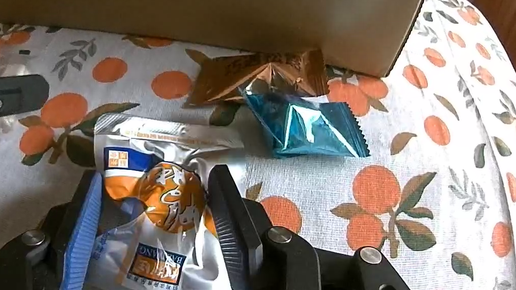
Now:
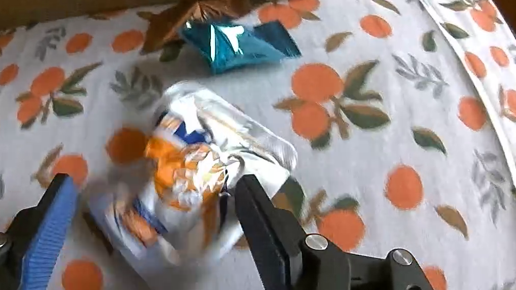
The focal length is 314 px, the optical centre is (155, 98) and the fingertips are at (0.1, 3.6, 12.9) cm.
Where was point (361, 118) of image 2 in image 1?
[411, 237]
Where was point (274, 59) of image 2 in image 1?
[341, 155]
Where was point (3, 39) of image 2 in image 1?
[17, 37]
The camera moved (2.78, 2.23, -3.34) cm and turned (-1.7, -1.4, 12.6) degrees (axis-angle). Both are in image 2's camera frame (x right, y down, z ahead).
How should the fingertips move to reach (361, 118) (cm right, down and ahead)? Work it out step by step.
Match in image 1: (411, 237)
Lens distortion: too large to triangulate
Estimated depth ≈ 12.4 cm
Right of the camera ≈ 9.7 cm
Down from the camera ≈ 0.9 cm
Offset = (right, down, depth) - fingertips = (9.7, 0.9, 12.4) - (0.1, 3.6, 12.9) = (9.6, -2.7, -0.5) cm
If I closed now, would that point be between the fingertips? no
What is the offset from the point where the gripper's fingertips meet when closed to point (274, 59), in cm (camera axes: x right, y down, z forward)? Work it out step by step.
Match in image 1: (341, 155)
Lens distortion: too large to triangulate
Estimated depth ≈ 15.0 cm
Right of the camera ≈ 6.0 cm
Down from the camera ≈ -2.0 cm
Offset = (right, down, depth) - fingertips = (6.0, -2.0, 15.0) - (0.1, 3.6, 12.9) = (5.9, -5.6, 2.1) cm
If I closed now, would that point be between the fingertips? no
